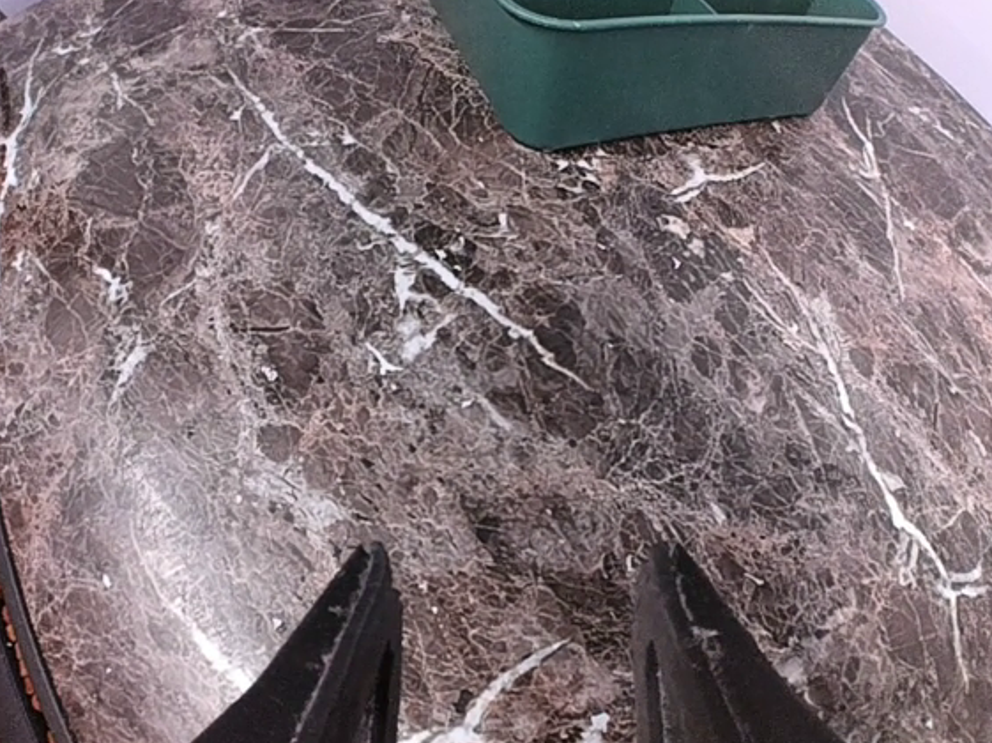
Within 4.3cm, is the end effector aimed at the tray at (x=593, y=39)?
No

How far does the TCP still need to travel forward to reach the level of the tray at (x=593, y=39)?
20.8cm

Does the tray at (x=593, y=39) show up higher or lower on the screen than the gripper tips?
Higher

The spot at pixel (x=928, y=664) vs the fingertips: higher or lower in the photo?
Lower

